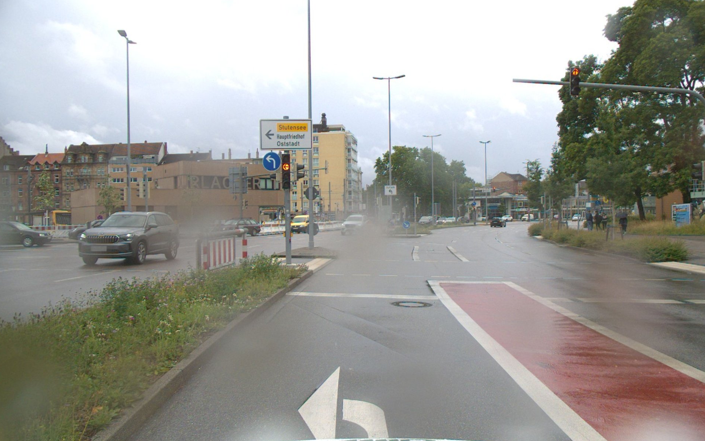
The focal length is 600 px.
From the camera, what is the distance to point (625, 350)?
714cm

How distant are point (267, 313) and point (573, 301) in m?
5.67

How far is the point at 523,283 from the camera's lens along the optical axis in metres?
14.2

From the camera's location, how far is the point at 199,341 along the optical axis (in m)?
6.56

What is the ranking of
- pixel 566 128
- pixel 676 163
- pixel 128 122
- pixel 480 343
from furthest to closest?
pixel 566 128 > pixel 676 163 > pixel 128 122 > pixel 480 343

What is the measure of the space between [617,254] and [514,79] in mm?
9806

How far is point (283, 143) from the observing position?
63.5ft

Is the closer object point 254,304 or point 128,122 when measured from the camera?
point 254,304

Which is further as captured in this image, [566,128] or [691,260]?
[566,128]

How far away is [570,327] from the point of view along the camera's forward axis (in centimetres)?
855

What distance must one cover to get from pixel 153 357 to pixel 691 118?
161 feet

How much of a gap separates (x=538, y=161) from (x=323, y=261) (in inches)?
1641

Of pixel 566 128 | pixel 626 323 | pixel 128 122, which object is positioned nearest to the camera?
pixel 626 323

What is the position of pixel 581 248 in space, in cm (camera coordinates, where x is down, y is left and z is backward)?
(131, -1144, -2973)

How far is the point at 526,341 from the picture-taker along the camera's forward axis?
7.55 meters

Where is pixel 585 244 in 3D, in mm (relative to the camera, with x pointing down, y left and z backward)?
(1162, -11955, -30597)

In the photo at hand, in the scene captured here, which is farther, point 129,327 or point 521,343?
point 521,343

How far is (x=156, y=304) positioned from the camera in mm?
8684

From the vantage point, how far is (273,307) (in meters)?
10.1

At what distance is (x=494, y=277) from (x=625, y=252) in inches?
465

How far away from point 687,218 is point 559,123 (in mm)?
19961

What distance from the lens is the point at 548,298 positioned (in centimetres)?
1160

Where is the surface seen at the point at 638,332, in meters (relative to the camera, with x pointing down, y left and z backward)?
(1.45, -3.90, -8.12)
